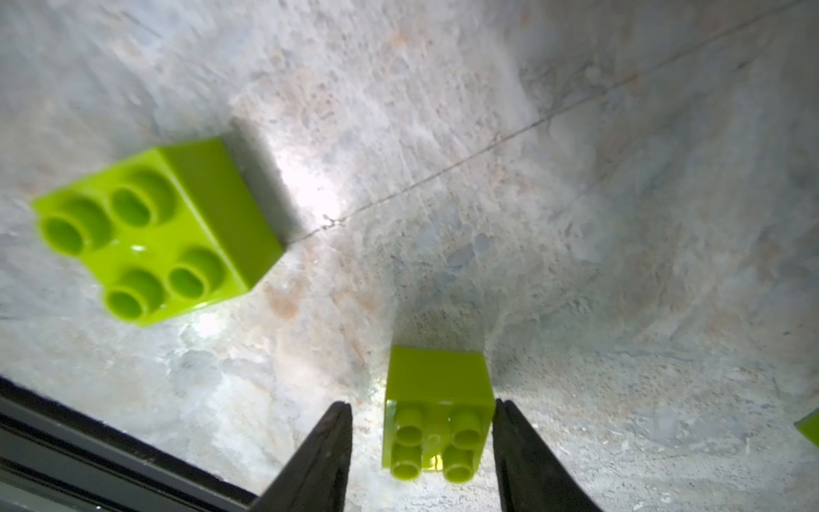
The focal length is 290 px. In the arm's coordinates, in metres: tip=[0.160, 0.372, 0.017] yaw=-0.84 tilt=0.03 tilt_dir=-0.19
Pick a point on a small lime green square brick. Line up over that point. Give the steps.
Small lime green square brick: pixel (163, 225)
Spot straight below the gripper: (419, 417)
Gap right in the picture ≈ -0.055 m
Gap up in the picture ≈ 0.066 m
Picture right, in the arm's axes = (cos(yaw), sin(yaw)) = (cos(-0.84), sin(-0.84)) = (0.667, -0.745)
Picture up, in the arm's axes = (-sin(yaw), cos(yaw)) = (0.745, 0.667)
Move = gap right * picture right + gap up * picture up = -0.055 * (0.667, -0.745) + 0.066 * (0.745, 0.667) = (0.012, 0.085) m
New position = tip + move = (0.160, 0.372) + (0.012, 0.085) = (0.172, 0.457) m
Distance to move = sqrt(0.012^2 + 0.085^2) = 0.086 m
Lined up before moving (within 0.02 m)? 0.086 >= 0.02, so no
